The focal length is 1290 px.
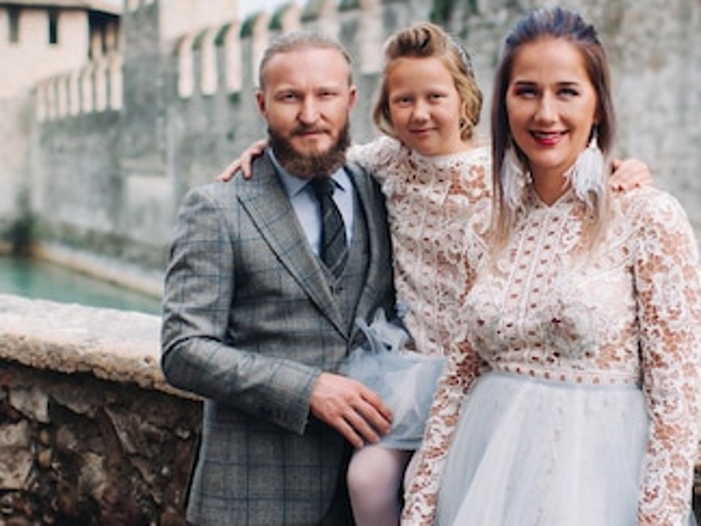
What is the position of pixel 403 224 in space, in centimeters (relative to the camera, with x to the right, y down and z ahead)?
(10, -7, 245)

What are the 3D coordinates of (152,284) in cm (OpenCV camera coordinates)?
(-351, 38, 2302)

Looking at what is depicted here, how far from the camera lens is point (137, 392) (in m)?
3.23

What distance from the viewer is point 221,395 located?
2280 millimetres

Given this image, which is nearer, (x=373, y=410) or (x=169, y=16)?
(x=373, y=410)

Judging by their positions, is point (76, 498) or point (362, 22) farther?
point (362, 22)

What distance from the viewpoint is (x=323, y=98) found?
2.34 metres

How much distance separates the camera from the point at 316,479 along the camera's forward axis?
2361 millimetres

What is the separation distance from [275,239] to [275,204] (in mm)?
73

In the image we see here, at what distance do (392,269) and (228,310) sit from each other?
1.08 ft

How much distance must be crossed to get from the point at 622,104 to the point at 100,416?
30.1 feet

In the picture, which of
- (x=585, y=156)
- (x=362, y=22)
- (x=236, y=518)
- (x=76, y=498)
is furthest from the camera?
(x=362, y=22)

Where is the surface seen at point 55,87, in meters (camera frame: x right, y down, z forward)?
(-6.92, -4.11, 30.38)

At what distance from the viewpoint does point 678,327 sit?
1.84 m

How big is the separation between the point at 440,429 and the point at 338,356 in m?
0.34

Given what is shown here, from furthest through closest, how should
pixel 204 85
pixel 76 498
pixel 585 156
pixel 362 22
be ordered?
1. pixel 204 85
2. pixel 362 22
3. pixel 76 498
4. pixel 585 156

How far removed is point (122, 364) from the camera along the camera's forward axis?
126 inches

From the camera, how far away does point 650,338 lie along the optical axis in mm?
1864

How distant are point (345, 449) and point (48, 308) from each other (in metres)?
1.97

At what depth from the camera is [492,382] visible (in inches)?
79.4

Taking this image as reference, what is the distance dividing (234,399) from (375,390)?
0.82ft

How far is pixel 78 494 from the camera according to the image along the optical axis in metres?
3.38

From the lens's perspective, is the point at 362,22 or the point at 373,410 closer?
the point at 373,410
